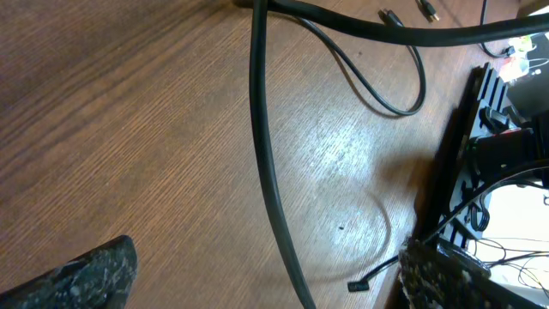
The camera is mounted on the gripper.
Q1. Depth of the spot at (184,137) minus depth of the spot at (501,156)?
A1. -9.7 cm.

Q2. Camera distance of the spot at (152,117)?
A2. 21.9 cm.

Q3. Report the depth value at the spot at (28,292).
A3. 5.8 cm.

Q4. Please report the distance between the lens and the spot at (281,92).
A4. 28.0 cm.

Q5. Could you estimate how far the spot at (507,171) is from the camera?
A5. 31.5 cm.

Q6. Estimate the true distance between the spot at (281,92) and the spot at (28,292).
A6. 24.7 cm.

